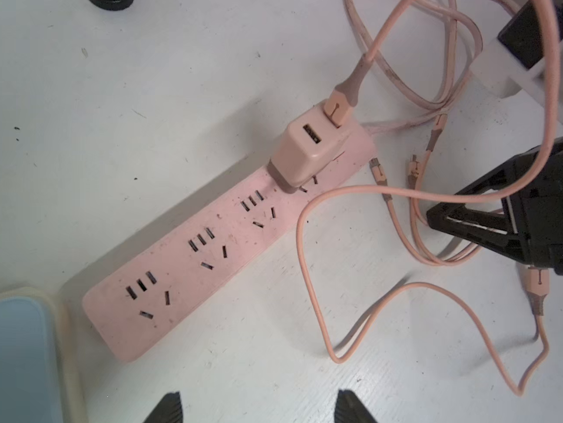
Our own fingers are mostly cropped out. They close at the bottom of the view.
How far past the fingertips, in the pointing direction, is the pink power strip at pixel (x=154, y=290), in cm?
7.4 cm

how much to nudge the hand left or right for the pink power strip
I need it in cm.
Left by 6.1 cm

